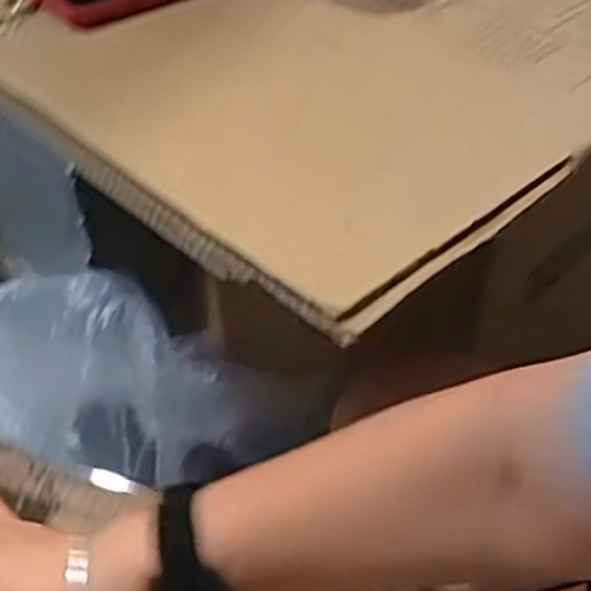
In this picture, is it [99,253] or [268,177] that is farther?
[99,253]

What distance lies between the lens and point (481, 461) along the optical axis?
34.5 centimetres

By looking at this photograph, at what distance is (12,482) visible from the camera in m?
0.62

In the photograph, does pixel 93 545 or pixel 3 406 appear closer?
pixel 93 545

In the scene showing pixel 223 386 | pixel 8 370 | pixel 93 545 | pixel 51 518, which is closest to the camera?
pixel 93 545

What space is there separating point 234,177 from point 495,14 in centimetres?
23.9

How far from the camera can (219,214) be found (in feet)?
2.34

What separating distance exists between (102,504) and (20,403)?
32.8 cm

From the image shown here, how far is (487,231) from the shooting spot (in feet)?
1.42

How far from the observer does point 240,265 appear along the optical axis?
1.397 feet

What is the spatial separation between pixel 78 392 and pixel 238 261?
0.51 metres

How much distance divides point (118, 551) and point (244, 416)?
42.3cm

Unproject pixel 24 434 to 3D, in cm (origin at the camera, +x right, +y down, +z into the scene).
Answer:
(-28.3, 14.5, 89.0)

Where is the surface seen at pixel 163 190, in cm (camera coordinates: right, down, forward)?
(-11.0, -8.8, 70.3)

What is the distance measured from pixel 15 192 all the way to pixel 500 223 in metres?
0.73

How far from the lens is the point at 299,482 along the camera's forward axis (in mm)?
375

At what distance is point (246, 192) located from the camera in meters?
0.69

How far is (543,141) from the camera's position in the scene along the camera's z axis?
23.47 inches

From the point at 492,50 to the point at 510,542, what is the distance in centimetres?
36.7

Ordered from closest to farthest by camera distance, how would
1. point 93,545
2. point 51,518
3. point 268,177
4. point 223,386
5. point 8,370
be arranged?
point 93,545, point 51,518, point 268,177, point 223,386, point 8,370

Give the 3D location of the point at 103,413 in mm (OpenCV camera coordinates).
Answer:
(-198, 122, 881)

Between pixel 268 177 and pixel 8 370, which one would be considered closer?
pixel 268 177

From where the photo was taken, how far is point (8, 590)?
373 mm
